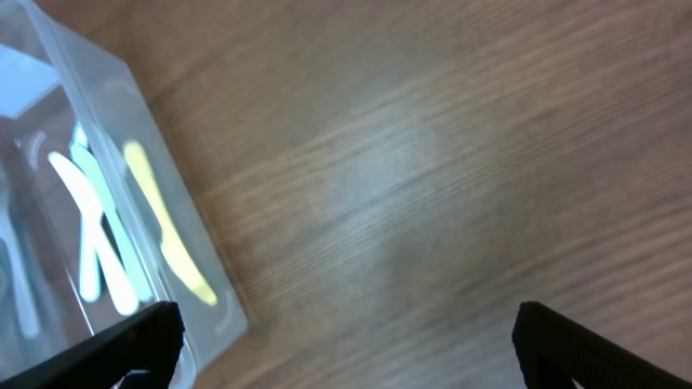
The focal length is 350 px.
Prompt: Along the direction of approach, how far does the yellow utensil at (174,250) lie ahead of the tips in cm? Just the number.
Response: 19.3

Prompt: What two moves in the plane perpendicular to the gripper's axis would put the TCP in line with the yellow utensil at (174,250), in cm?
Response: left by 15.3, down by 10.7

